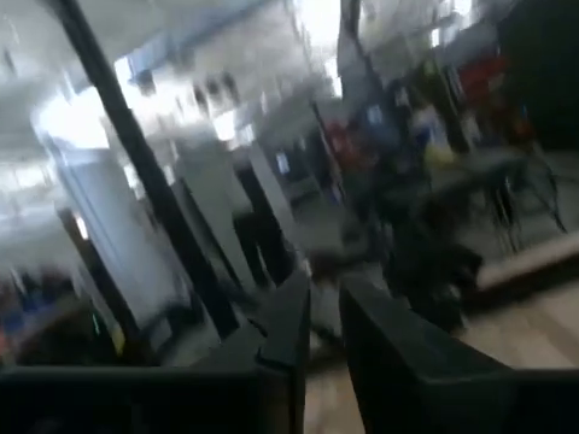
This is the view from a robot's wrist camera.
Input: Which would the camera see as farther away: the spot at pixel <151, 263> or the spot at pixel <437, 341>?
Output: spot at pixel <151, 263>
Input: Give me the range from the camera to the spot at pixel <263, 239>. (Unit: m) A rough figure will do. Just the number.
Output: 3.8
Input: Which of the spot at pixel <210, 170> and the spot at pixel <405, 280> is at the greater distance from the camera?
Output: spot at pixel <210, 170>
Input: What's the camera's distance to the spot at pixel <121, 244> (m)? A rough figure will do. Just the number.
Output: 4.2
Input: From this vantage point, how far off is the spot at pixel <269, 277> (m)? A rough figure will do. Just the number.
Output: 3.8
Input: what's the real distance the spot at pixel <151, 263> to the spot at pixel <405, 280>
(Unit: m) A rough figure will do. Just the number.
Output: 4.0
